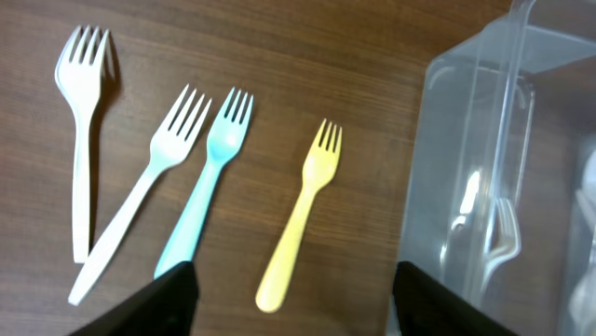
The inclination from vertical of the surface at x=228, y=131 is 85 degrees.
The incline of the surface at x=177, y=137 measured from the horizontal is 5 degrees.
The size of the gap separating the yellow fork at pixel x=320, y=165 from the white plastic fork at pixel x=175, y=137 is 8 cm.
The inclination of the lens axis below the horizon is 79 degrees.
